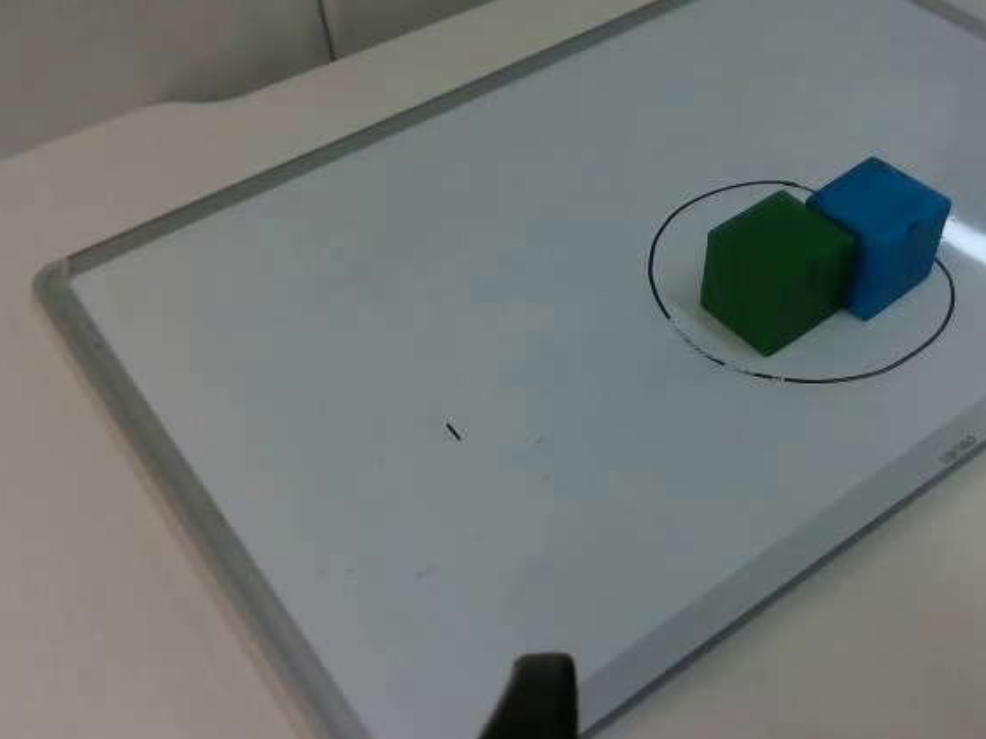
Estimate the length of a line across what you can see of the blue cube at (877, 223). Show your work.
Physical span ≈ 6.7 cm
Endpoints: (844, 172), (917, 284)
Span in pixels = √((917 − 844)² + (284 − 172)²) = 134 px
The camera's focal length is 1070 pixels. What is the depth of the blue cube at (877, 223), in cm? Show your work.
Distance = focal length × physical span / span in pixels = 1070 × 6.7 / 134 = 53.5 cm
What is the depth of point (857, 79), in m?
0.685
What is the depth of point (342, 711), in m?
0.412
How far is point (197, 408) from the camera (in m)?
0.520
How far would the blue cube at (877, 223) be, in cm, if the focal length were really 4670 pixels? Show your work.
Distance = focal length × physical span / span in pixels = 4670 × 6.7 / 134 = 233.5 cm
